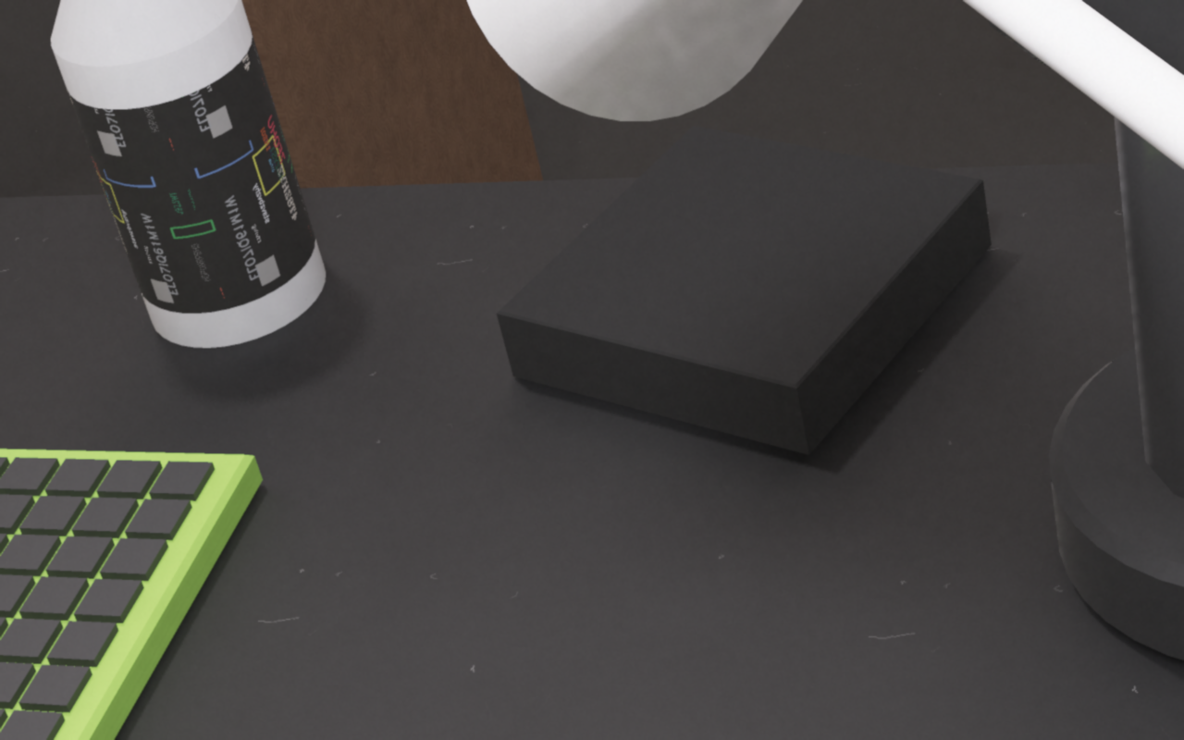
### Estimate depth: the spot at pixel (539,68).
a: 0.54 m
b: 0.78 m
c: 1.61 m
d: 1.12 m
a

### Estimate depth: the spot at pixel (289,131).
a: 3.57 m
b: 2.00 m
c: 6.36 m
b

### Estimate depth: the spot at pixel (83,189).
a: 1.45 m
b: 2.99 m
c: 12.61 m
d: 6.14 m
b

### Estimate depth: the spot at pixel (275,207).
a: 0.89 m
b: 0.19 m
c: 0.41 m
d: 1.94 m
a

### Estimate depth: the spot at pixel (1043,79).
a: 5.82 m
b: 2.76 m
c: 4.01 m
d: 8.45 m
b

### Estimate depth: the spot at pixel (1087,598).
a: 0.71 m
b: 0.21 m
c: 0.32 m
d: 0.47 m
a

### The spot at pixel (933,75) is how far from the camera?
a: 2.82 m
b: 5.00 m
a

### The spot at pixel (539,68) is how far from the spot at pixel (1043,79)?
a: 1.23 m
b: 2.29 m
b

